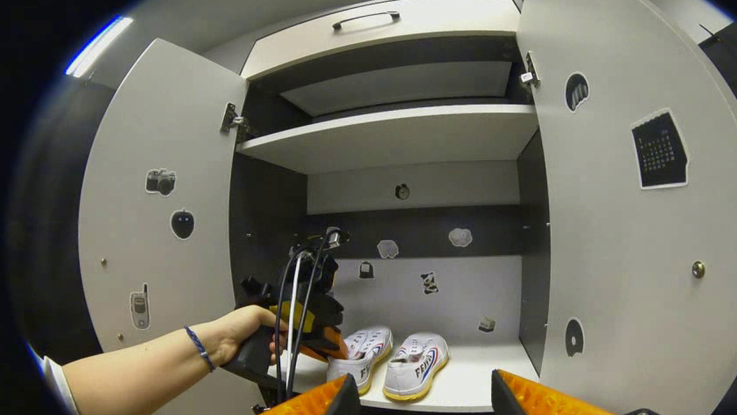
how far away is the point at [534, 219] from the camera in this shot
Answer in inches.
16.0 inches

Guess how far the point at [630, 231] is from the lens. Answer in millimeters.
112 millimeters

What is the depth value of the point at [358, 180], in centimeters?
66.5 centimeters

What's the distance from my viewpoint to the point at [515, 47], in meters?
0.352 meters

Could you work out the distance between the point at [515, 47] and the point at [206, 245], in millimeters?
601 millimeters

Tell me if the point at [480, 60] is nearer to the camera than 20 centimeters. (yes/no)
No

